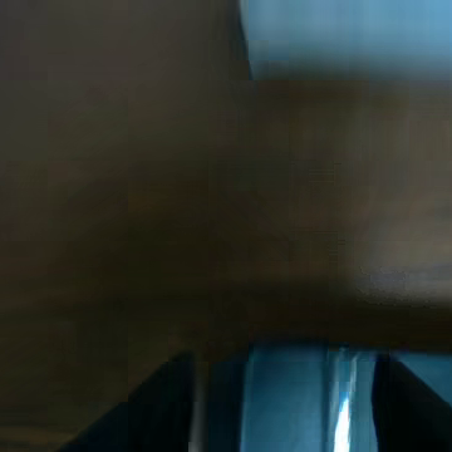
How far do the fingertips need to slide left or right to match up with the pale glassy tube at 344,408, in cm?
Right 3.0 centimetres.

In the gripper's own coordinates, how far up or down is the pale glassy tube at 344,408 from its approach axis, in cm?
Down 10.1 centimetres.

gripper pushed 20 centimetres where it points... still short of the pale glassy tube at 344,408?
No.

